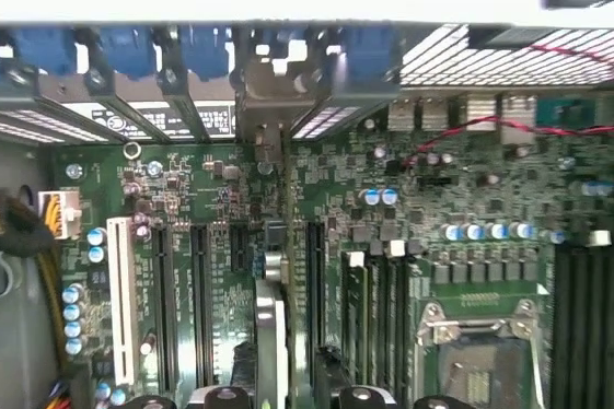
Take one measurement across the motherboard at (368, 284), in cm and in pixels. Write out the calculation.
Actual size ~ 27.2 cm
Edges: (67, 326), (555, 259)
Size in the image = sqrt((555 - 67)**2 + (326 - 259)**2) = 493 px
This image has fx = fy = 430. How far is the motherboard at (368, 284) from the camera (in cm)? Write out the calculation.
Depth = focal length * actual size / size in the image = 430 * 27.2 / 493 = 23.7 cm
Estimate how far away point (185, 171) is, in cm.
22.8
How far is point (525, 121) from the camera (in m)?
0.208
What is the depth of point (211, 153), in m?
0.228
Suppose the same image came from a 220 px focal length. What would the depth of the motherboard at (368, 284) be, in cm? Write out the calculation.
Depth = focal length * actual size / size in the image = 220 * 27.2 / 493 = 12.1 cm
